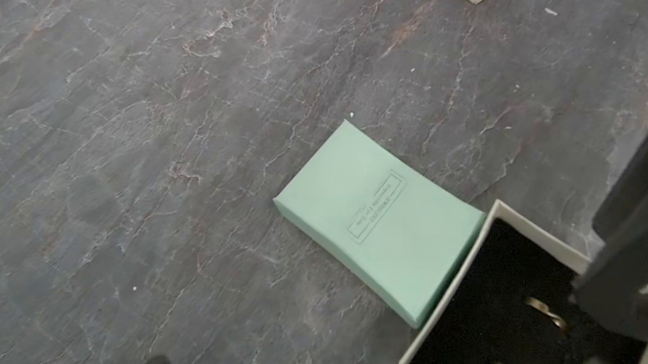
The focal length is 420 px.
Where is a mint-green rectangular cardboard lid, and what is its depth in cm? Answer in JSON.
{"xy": [396, 228], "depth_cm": 17.6}
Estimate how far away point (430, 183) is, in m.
0.184
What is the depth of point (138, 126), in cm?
25.4
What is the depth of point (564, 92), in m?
0.237
